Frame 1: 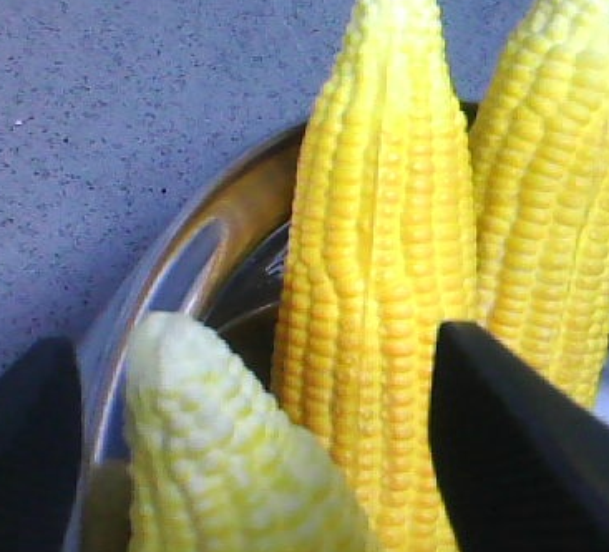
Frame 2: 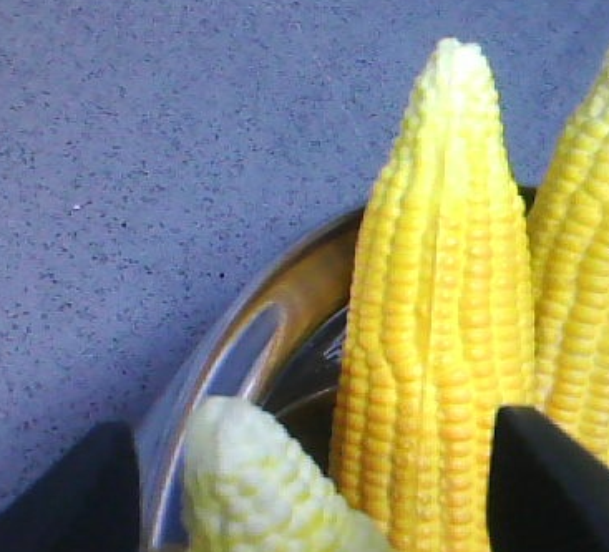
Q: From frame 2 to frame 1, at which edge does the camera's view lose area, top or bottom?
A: top
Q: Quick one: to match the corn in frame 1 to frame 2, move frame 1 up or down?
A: down
